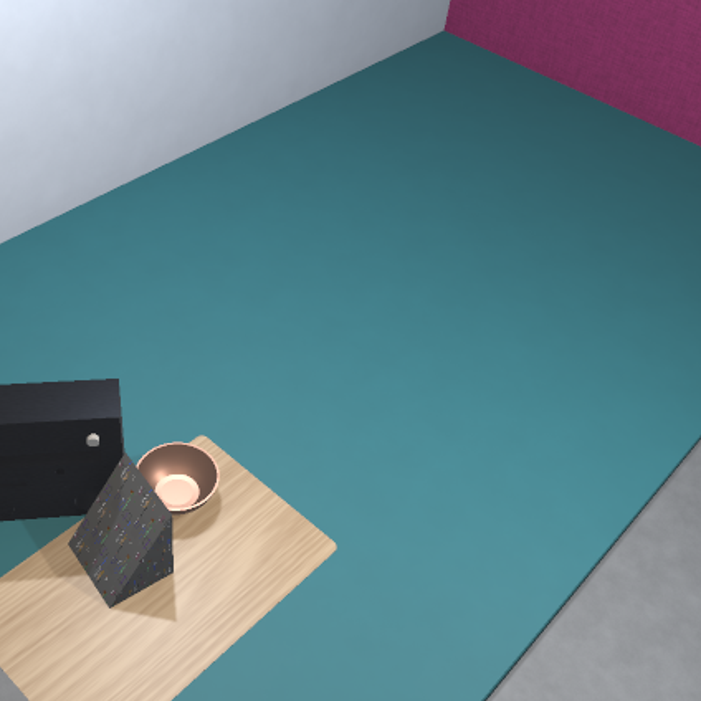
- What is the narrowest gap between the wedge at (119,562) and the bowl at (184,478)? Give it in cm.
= 1.2
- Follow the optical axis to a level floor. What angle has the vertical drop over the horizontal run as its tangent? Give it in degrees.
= 44
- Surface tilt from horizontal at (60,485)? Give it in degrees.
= 90
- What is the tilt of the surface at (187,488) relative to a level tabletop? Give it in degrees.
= 2
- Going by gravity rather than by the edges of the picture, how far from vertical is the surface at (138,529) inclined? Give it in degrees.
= 36
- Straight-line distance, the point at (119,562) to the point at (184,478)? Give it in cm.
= 18.4
